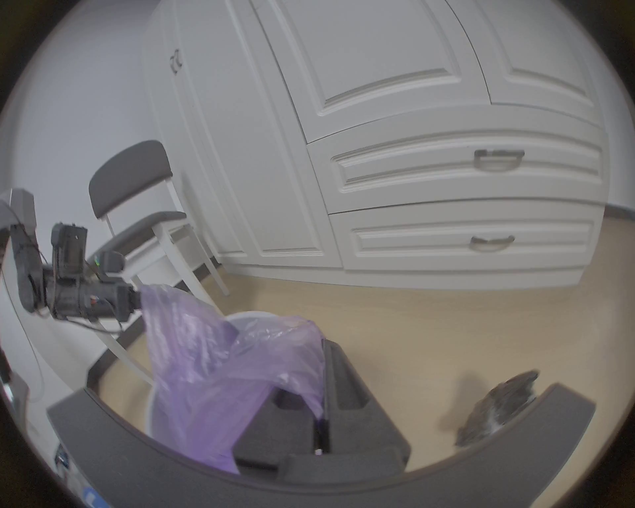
Input: what is distance of the spot at pixel [291, 179] to the camera
Tell me briefly.
Output: The camera is 17.1 in from the spot at pixel [291, 179].
Input: Distance, the spot at pixel [285, 139] to the spot at pixel [160, 277]? Tell me briefly.
Output: Straight line: 41.4 in.
Input: The spot at pixel [285, 146] vs the spot at pixel [160, 277]: is the first one farther from the camera? Write 1 for yes and 0 for no.
Output: 0
Input: How far does the spot at pixel [285, 139] lie from the point of view of this shot? Tell me briefly.
Output: Roughly 14.8 in from the viewpoint.
Input: So how far away from us is the spot at pixel [193, 221] in this picture? Tell me briefly.
Output: 34.8 in or so.
Input: Could you check if the spot at pixel [392, 270] is closer to the camera than 12 in? Write 1 for yes and 0 for no.
Output: 0
Input: The spot at pixel [371, 193] is how far from the camera? Tell me briefly.
Output: It's roughly 14.3 in from the lens.
